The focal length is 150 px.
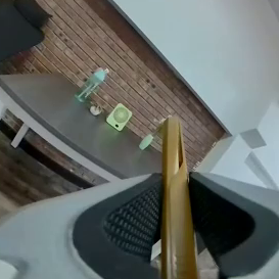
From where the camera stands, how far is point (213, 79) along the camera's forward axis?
1.28 metres

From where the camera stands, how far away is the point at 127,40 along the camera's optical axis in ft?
3.71

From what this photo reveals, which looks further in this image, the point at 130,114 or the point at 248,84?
the point at 248,84

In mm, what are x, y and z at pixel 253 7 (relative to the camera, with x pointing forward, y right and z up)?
(1019, 1257, 1487)

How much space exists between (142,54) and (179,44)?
0.34 metres

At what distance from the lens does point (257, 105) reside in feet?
4.79

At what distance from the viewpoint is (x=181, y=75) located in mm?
1209

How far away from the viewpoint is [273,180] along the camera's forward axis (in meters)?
2.26

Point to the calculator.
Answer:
[176,223]

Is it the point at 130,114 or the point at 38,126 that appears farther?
the point at 130,114

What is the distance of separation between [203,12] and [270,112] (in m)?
1.37

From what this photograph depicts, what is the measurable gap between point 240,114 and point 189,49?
0.98 metres

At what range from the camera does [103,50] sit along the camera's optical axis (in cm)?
113.6

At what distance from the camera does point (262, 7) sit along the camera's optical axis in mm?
1027

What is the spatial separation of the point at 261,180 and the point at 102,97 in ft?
9.70

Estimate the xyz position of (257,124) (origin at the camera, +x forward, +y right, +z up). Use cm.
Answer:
(138.1, 127.4, 10.8)

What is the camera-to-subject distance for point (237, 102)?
4.745 ft
